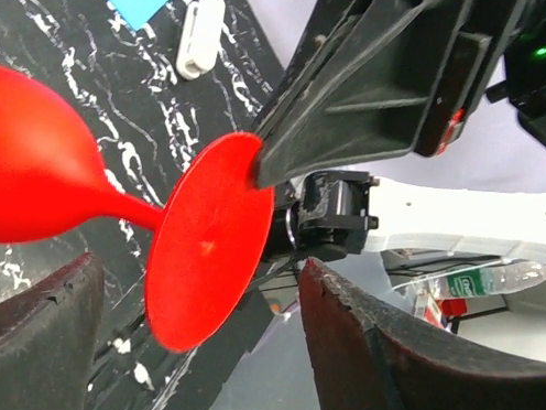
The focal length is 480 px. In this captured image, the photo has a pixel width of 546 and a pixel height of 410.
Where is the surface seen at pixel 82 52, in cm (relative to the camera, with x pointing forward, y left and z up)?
(43.1, 18.1, 14.5)

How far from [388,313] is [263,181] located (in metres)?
0.08

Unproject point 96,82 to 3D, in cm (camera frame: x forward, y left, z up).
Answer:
(43.8, 16.9, 11.8)

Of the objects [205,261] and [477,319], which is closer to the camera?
[205,261]

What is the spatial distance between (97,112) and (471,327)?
9.932ft

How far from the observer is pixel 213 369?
0.48m

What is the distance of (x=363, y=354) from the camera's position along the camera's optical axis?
0.301ft

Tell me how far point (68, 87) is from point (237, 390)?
351mm

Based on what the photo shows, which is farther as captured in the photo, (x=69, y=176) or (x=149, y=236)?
(x=149, y=236)

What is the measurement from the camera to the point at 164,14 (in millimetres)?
533

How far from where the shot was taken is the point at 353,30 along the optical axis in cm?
17.1

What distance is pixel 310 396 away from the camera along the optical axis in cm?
60.6

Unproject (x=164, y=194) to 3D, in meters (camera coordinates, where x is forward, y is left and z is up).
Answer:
(0.480, 0.112, 0.011)

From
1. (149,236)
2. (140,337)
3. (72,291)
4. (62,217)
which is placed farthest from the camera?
(149,236)

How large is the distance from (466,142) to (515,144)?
0.06 m

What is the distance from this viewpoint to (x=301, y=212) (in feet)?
1.63

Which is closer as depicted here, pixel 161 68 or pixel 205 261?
pixel 205 261

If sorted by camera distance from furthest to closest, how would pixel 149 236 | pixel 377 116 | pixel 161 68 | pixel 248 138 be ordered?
pixel 161 68, pixel 149 236, pixel 377 116, pixel 248 138

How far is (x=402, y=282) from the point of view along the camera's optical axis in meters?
0.85

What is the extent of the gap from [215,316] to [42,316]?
0.289 ft

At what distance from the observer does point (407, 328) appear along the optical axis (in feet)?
0.30

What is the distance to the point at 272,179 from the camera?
0.565 feet
